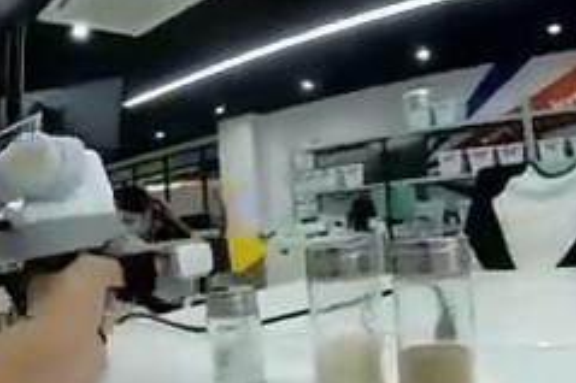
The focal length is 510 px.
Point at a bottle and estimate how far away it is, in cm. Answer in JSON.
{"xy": [432, 268], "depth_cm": 31.7}
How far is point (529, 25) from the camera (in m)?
4.683
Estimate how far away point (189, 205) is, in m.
5.720
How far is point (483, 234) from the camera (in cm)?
123.6
